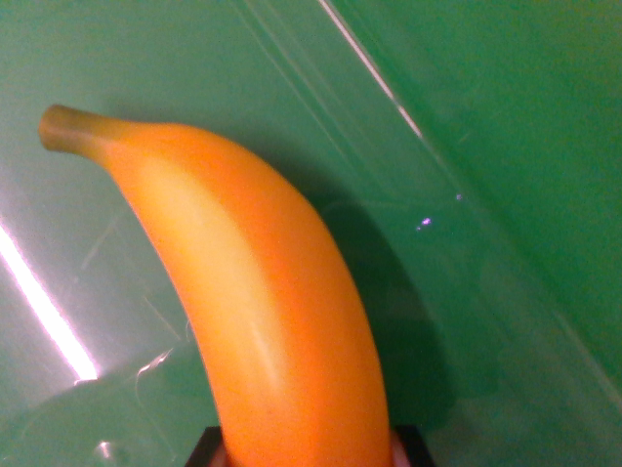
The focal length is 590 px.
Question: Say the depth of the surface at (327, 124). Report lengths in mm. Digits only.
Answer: 150

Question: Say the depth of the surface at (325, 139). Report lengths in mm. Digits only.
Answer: 150

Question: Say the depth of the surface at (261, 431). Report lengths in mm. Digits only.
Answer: 112

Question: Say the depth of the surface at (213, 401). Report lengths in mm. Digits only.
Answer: 154

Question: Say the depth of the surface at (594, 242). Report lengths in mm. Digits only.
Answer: 147

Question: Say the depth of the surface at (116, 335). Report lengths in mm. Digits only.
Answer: 154

